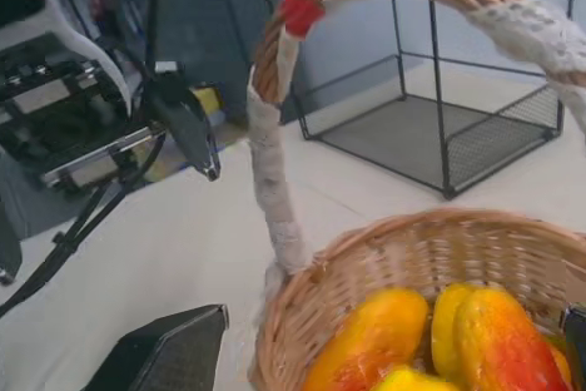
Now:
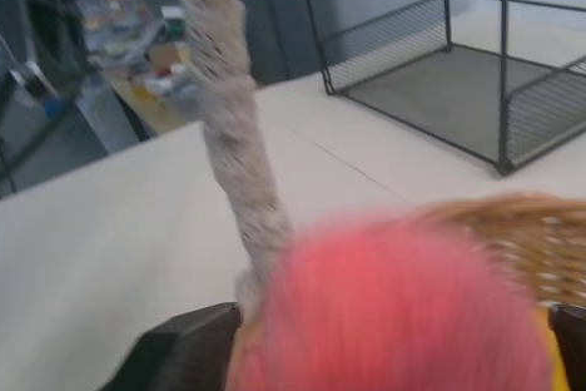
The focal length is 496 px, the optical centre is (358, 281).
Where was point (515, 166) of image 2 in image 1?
[457, 191]
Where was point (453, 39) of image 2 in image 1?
[407, 90]
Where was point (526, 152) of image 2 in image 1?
[465, 180]
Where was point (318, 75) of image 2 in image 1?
[297, 124]
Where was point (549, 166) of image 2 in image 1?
[482, 190]
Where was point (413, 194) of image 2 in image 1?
[380, 216]
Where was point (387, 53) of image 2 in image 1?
[353, 103]
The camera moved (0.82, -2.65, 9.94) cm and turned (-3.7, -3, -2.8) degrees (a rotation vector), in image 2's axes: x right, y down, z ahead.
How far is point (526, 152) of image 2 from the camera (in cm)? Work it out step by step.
Same point in image 1: (465, 180)
Lens distortion: small
With the camera's turn undone = (465, 180) rotated by (3.7, 3, 2.8) degrees = (500, 151)
Shift in x = 500 - 526 = -26 px
Pixels from centre = 500 - 358 = 142 px
Depth = (focal length * move right - pixels from centre * move ahead) / shift = (496 * 0.82 - 142 * 9.94) / (-26) = (406.72 - 1411.48) / (-26) = -1004.76 / (-26) = 38.6 cm
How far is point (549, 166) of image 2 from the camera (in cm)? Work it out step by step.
Same point in image 1: (482, 190)
Lens distortion: small
With the camera's turn undone = (482, 190) rotated by (3.7, 3, 2.8) degrees = (517, 162)
Shift in x = 517 - 549 = -32 px
Pixels from centre = 517 - 358 = 159 px
Depth = (focal length * move right - pixels from centre * move ahead) / shift = (496 * 0.82 - 159 * 9.94) / (-32) = (406.72 - 1580.46) / (-32) = -1173.74 / (-32) = 36.7 cm
